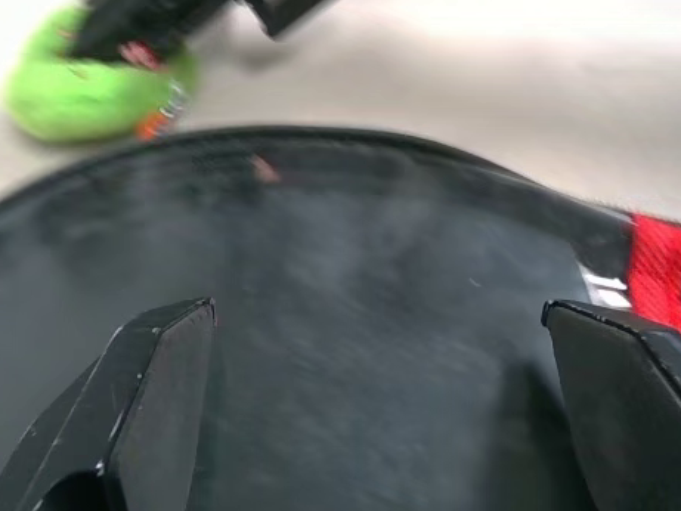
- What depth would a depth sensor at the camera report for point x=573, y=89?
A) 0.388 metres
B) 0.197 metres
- B) 0.197 metres
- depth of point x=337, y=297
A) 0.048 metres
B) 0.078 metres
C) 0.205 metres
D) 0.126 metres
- D) 0.126 metres
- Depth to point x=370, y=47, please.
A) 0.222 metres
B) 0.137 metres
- A) 0.222 metres
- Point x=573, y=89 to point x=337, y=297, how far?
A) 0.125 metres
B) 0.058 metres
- A) 0.125 metres
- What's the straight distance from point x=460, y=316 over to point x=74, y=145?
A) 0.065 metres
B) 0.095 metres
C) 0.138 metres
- C) 0.138 metres
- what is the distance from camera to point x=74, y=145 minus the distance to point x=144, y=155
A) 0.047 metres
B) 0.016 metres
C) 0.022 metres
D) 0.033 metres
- D) 0.033 metres
